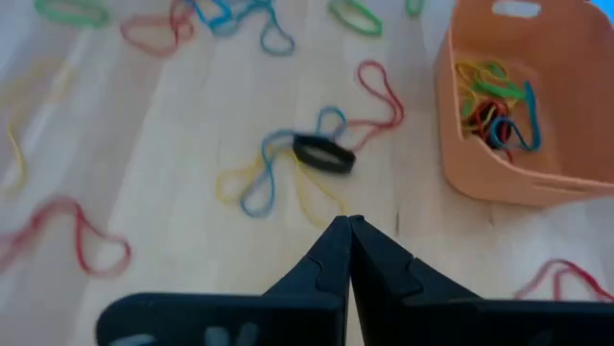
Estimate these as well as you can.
farther item, point (x=389, y=56) vs point (x=320, y=197): Point (x=389, y=56)
depth of point (x=134, y=140): 27.9 centimetres
point (x=259, y=70) observed depth: 32.5 centimetres
point (x=38, y=23) z distance from camera: 32.2 centimetres
distance camera to point (x=165, y=146): 28.0 centimetres
